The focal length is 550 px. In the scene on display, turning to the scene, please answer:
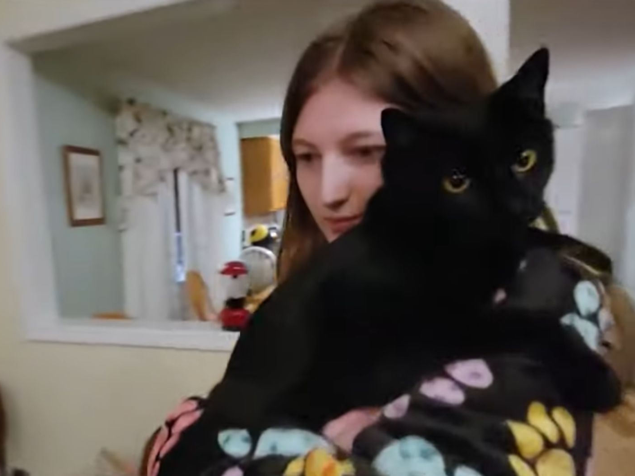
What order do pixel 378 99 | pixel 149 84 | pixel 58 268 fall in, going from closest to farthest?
pixel 378 99
pixel 58 268
pixel 149 84

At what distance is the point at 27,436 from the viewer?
1.96m

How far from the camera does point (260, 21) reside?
6.54ft

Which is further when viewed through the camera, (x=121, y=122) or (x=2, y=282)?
(x=121, y=122)

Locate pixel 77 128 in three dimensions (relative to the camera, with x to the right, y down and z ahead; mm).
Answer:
(-1046, -479, 2402)

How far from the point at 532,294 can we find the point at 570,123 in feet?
11.0

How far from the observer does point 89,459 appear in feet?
6.15

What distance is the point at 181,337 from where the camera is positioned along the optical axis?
5.46 feet

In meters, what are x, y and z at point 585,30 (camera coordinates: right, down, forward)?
(1.06, -0.82, 2.21)

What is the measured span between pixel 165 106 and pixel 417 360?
9.84 ft

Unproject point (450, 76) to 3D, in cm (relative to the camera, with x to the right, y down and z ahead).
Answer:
(11, -13, 45)

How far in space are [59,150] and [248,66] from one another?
3.08 ft

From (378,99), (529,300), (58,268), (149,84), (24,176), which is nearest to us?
(529,300)

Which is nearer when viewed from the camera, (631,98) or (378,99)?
(378,99)

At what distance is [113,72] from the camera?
2672mm

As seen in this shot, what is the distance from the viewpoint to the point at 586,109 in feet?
11.2

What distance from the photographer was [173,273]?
2.97 m

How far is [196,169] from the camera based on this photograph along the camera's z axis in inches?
128

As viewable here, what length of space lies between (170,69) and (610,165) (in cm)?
253

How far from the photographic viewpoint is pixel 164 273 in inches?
114

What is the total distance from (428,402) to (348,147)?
231 millimetres

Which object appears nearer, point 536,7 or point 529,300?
point 529,300

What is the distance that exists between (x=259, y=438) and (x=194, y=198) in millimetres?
2984
